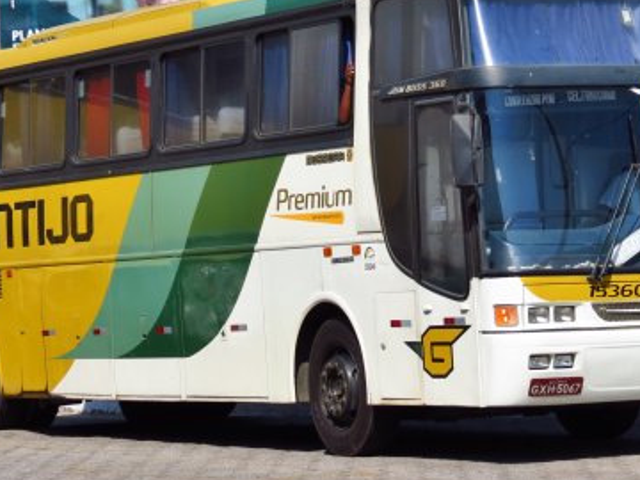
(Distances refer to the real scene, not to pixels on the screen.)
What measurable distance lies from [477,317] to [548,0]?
2.38m

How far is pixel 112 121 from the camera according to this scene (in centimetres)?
2028

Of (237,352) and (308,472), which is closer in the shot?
(308,472)

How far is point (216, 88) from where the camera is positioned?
735 inches

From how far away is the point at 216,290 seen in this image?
18.8 m

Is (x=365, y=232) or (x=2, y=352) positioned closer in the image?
(x=365, y=232)

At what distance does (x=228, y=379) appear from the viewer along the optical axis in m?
18.7

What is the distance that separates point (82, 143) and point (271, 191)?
345cm

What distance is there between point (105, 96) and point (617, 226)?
6348mm

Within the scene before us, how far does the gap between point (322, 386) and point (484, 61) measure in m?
3.06

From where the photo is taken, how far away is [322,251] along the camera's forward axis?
56.7 feet

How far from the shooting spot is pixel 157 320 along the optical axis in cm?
1976

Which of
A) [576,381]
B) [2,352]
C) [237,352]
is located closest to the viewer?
[576,381]

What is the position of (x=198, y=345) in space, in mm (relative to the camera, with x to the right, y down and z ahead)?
(-1020, 886, 19127)

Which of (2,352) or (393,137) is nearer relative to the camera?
(393,137)

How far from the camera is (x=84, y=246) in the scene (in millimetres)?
20833

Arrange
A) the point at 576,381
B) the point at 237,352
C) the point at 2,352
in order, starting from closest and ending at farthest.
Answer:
1. the point at 576,381
2. the point at 237,352
3. the point at 2,352

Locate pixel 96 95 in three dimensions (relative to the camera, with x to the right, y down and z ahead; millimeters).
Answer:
(-2019, -1311, 20624)

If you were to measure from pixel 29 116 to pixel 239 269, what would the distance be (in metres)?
4.15

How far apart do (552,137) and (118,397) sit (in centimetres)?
624

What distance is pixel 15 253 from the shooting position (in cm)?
2201

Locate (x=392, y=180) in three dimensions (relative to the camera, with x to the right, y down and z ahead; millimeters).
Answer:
(514, -425, 16276)

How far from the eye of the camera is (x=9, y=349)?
880 inches
